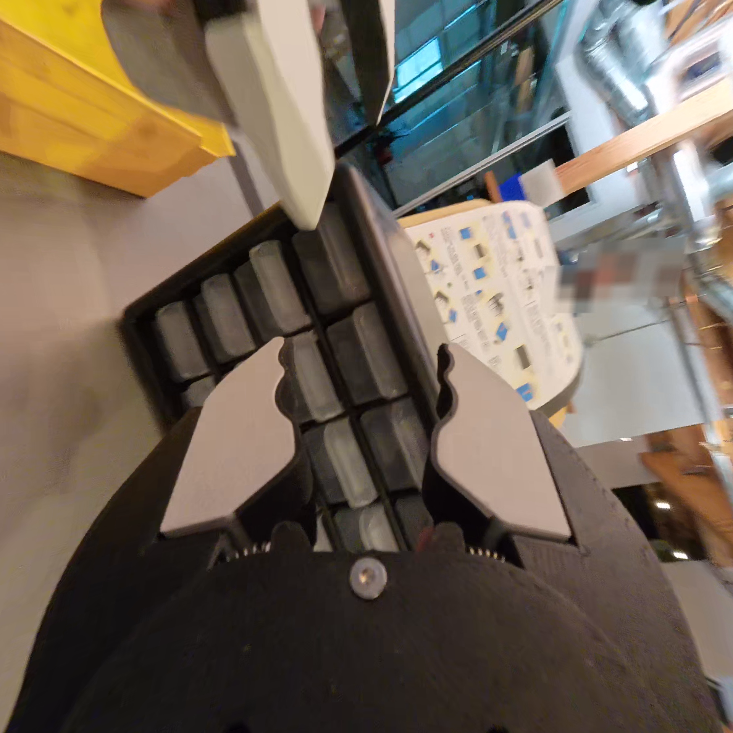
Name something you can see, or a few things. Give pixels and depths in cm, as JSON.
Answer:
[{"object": "yellow wooden box", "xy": [99, 118], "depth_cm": 20.6}, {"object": "grey table", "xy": [59, 317], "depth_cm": 20.9}]

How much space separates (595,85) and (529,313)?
422.4 centimetres

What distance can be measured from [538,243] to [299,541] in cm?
56.8

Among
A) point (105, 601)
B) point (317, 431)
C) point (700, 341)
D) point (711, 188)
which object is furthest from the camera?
point (700, 341)

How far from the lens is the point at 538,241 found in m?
0.49

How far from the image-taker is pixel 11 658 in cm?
14.7

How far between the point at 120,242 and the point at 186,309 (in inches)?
4.41

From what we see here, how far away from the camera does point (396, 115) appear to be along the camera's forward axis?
4.901 feet

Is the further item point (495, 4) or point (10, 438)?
point (495, 4)

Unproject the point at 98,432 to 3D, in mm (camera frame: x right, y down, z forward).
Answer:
(-181, 45, 207)

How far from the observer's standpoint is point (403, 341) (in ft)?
0.54

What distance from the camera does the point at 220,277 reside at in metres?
0.21

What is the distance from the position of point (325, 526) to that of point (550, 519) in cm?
18.3

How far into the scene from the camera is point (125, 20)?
0.256 ft

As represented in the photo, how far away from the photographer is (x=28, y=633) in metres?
0.15

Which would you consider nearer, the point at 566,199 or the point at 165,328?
the point at 165,328

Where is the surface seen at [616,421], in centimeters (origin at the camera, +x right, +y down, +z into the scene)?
(328.5, 72.4, 403.7)

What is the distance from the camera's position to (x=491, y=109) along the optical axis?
4.55m
